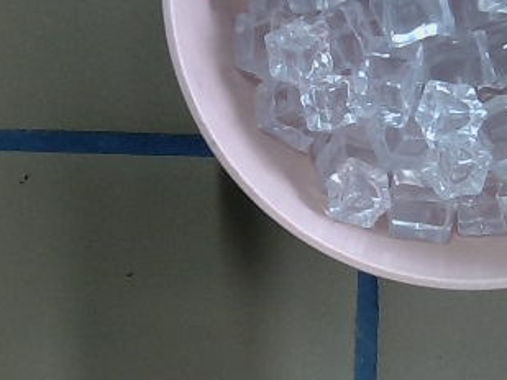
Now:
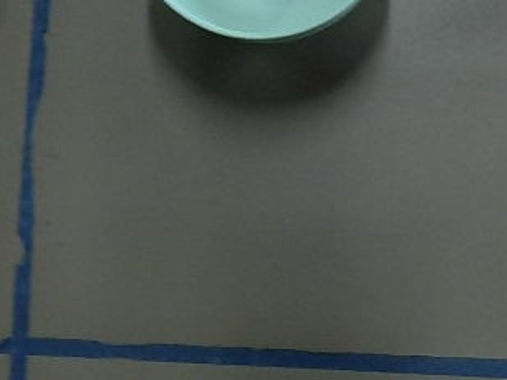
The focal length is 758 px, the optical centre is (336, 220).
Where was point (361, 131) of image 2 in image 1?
out of view
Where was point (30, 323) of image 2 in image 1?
out of view
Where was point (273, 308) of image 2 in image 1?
out of view
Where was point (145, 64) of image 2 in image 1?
out of view
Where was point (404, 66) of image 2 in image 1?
out of view
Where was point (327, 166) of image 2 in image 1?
out of view
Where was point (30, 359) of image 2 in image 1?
out of view
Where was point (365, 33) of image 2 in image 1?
out of view
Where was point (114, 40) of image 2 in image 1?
out of view
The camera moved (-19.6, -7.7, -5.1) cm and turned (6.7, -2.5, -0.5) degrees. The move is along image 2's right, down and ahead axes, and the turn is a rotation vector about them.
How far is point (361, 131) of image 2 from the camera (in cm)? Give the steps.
Match in image 1: out of view, so can't triangulate
Estimated depth ≈ 41.9 cm
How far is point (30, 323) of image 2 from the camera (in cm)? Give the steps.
Match in image 1: out of view, so can't triangulate
Estimated depth ≈ 42.4 cm
